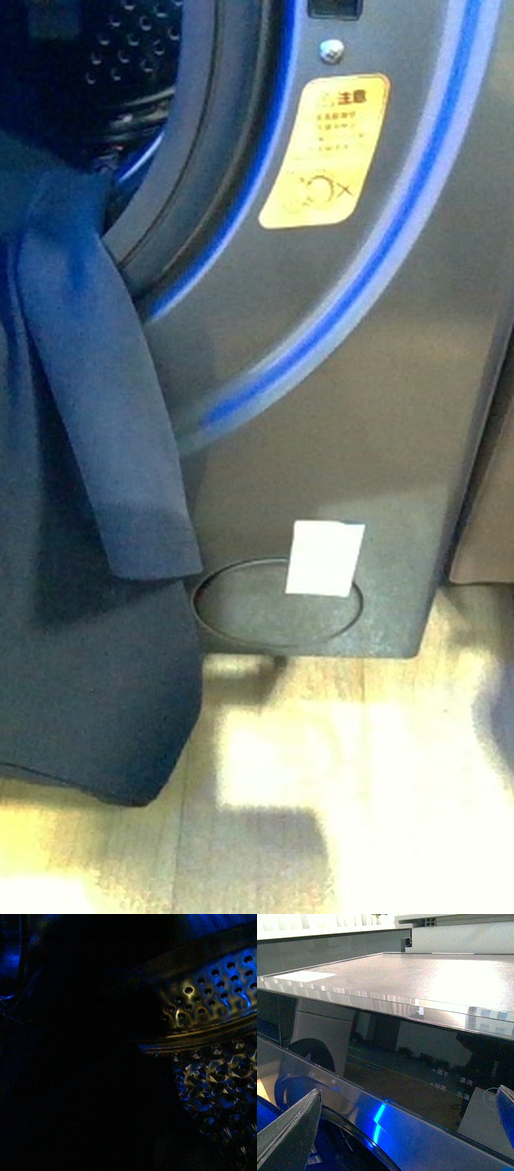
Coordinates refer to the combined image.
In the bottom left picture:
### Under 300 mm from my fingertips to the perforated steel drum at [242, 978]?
Yes

